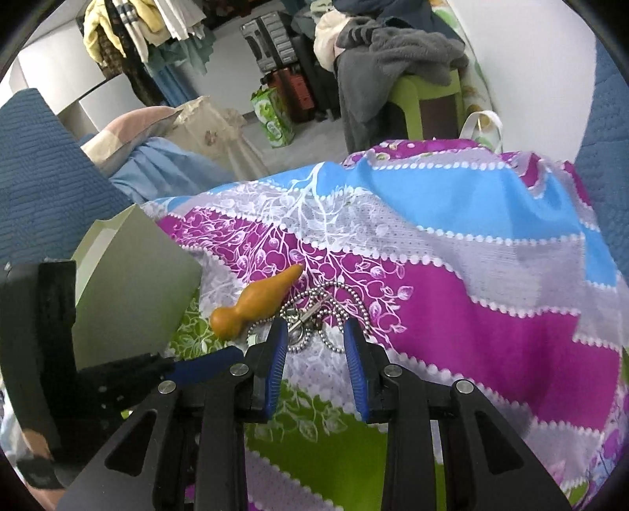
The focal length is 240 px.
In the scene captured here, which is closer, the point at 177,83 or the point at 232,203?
the point at 232,203

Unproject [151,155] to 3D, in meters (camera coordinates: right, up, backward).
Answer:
(-0.381, 0.254, -0.438)

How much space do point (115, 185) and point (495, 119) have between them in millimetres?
731

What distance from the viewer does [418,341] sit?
0.450 ft

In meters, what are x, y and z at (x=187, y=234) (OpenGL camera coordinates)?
(-0.152, 0.034, -0.265)

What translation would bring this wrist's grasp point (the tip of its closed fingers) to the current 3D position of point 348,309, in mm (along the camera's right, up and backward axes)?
(25, 2, -43)

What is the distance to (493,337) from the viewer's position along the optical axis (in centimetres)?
11.7

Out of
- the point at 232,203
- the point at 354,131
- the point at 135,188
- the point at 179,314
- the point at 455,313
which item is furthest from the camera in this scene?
the point at 354,131

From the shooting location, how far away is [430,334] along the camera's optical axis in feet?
0.439

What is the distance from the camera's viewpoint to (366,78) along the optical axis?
1.363 ft

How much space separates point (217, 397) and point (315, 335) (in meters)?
0.114

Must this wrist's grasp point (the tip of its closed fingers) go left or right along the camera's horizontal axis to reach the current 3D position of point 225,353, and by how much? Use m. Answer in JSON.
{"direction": "left", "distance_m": 0.063}

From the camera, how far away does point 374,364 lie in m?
0.081

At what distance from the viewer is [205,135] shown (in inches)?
24.11

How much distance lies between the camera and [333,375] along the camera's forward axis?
5.80 inches

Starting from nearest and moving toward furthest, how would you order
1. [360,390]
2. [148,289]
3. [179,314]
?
[360,390]
[148,289]
[179,314]

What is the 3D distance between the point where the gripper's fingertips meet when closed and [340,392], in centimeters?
5.2

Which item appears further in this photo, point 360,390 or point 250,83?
point 250,83

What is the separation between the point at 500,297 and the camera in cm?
13.5

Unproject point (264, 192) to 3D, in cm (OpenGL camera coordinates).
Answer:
(-5.4, 7.8, -26.0)

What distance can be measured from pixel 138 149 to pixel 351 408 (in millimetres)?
625

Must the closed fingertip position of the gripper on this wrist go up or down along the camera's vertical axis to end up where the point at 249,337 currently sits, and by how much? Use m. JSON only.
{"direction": "down", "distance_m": 0.022}

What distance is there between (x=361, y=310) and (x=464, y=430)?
123 millimetres

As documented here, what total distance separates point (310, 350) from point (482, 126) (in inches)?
19.37

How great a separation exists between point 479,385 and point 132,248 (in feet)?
0.883

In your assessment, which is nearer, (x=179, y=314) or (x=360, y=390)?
(x=360, y=390)

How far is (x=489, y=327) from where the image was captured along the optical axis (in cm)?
12.3
